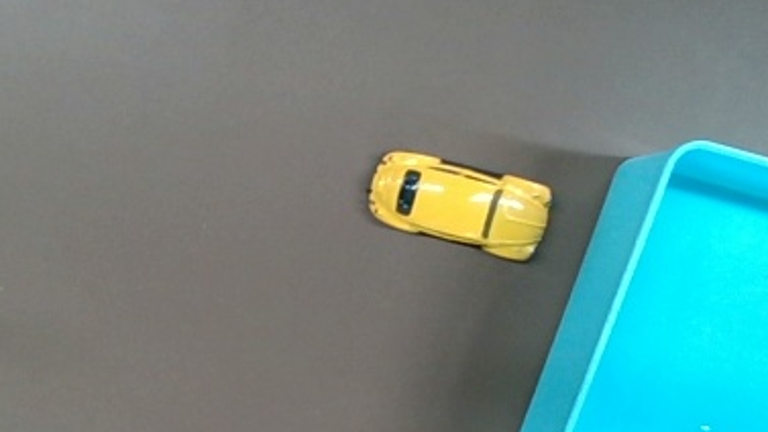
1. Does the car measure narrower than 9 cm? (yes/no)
yes
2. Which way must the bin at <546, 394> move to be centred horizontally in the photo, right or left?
left
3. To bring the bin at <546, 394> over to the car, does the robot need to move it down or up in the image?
up
